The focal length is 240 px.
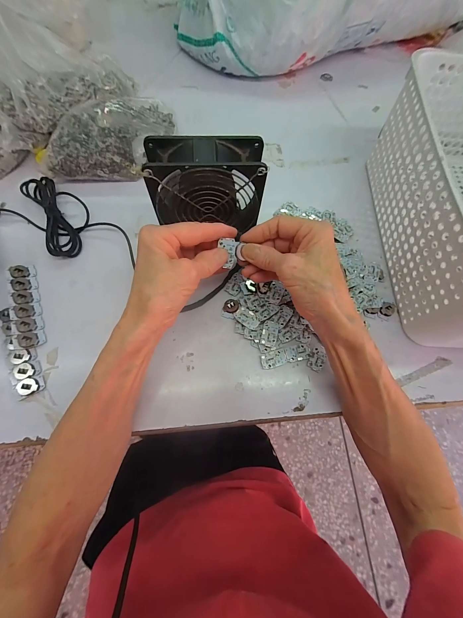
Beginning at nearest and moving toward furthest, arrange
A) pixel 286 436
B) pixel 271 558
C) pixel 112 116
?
pixel 271 558
pixel 112 116
pixel 286 436

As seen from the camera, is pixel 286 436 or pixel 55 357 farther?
pixel 286 436

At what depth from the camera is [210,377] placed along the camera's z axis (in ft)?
0.892

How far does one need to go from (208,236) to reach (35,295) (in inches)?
9.03

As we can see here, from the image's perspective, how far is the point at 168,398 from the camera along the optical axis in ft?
0.851

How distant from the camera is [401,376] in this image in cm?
28.0

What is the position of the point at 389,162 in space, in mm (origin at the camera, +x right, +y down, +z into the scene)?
(210, -195, 319)

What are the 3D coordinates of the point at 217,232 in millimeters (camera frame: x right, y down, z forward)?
(-13, -73, 227)

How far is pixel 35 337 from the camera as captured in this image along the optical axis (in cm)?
26.9

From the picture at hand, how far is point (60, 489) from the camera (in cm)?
19.2

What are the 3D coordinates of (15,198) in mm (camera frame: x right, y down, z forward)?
(-302, -155, 337)

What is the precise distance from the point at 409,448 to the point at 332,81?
625 millimetres

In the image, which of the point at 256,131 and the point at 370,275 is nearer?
the point at 370,275

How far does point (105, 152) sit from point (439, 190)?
0.399 meters

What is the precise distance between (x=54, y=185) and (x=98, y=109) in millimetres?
121

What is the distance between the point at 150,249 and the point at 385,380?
23.4cm

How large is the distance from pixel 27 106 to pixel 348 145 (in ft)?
1.581

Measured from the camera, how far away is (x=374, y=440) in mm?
233

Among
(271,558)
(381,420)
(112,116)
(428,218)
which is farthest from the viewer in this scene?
(112,116)

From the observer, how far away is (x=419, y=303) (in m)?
0.266

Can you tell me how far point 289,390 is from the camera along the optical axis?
27.0 cm

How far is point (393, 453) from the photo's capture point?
22.4cm
